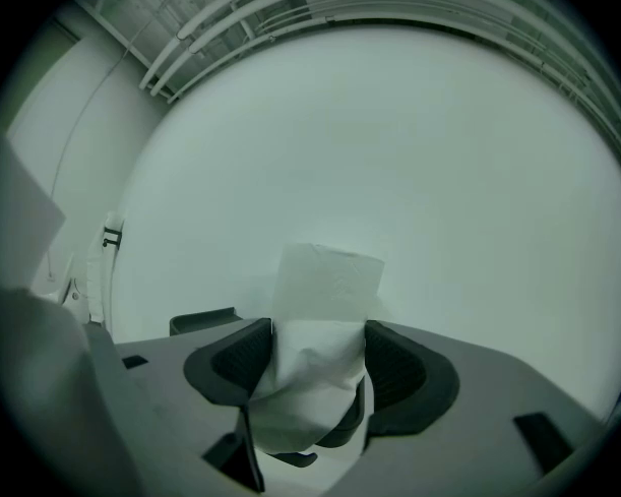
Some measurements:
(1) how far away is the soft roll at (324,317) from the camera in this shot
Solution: 8.9 centimeters
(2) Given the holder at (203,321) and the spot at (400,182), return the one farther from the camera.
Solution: The spot at (400,182)
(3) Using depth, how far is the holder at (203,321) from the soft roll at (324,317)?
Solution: 13.2 centimeters
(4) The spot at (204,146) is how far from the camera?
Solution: 33.5 centimeters
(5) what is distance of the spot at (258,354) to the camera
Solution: 7.3 centimeters
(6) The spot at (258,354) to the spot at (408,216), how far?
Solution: 19.1 centimeters
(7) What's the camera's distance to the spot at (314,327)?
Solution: 8.4 centimeters
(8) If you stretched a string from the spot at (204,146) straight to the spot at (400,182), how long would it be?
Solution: 48.6 centimeters
